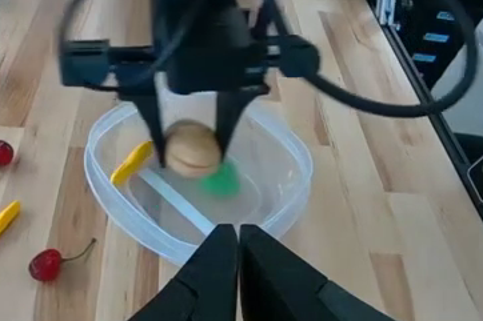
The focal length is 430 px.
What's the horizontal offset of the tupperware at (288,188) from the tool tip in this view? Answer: Close to 68mm right.
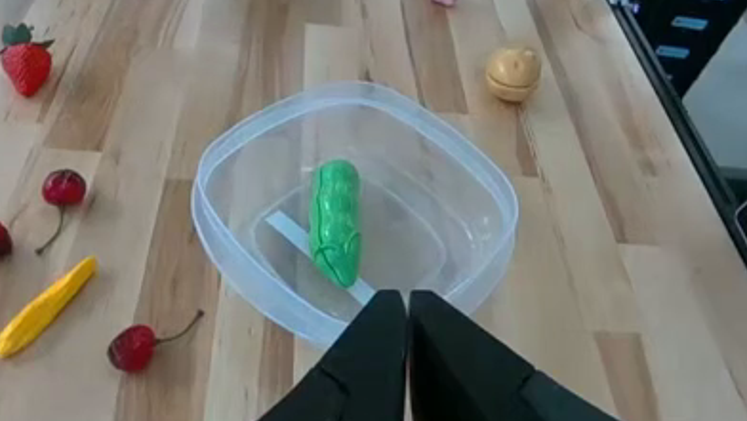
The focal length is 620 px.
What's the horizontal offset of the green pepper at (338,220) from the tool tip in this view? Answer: Close to 24mm left.
